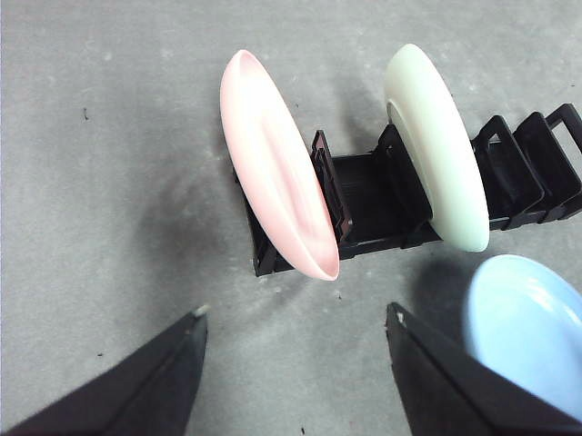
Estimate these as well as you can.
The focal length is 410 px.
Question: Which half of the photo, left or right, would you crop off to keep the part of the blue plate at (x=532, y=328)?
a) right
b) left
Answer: b

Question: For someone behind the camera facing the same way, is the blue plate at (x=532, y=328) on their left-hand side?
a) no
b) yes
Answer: a

